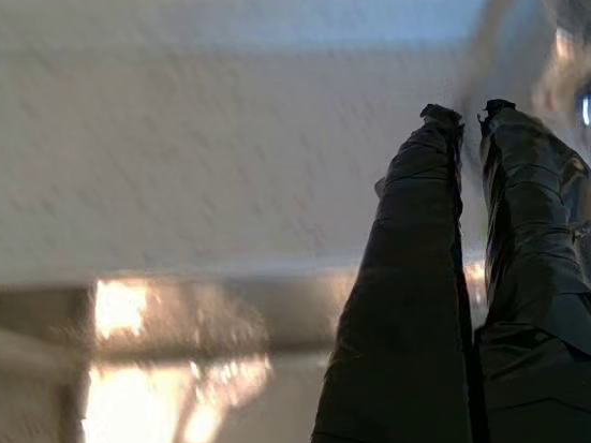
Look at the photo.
[request] Quick one: depth of the point at (235, 370), in inches?
[reply] Approximately 17.2 inches.
[request] Pick the nearer of the point at (559, 266) and the point at (145, 6).
[reply] The point at (559, 266).
[request] Is the camera closer to the point at (440, 264) than to the point at (136, 163)? Reply YES or NO.
[reply] YES.
[request] distance camera the point at (444, 311)
I need it in inches.
[reply] Approximately 3.6 inches.
[request] please estimate depth for the point at (233, 375)
I need it in inches.
[reply] Approximately 17.2 inches.
[request] Measure the point at (444, 311) to the point at (145, 6), straight line. I need it in inches.
[reply] Approximately 7.1 inches.
